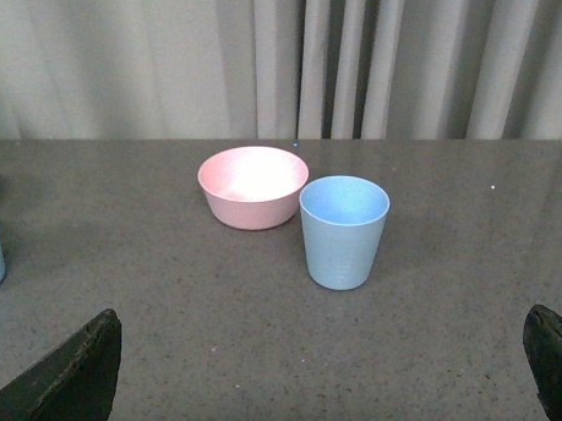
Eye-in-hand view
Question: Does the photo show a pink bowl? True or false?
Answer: True.

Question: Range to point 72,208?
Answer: 56.6cm.

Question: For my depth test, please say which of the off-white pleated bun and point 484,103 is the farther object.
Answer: Can't see any off-white pleated bun.

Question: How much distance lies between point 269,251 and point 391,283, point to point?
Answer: 12.3cm.

